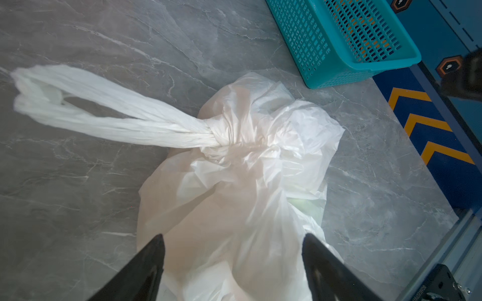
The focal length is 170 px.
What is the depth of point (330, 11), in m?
0.489
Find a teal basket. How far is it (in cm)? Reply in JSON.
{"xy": [349, 40], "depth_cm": 46.0}
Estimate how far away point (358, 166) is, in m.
0.355
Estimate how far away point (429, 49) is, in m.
0.416
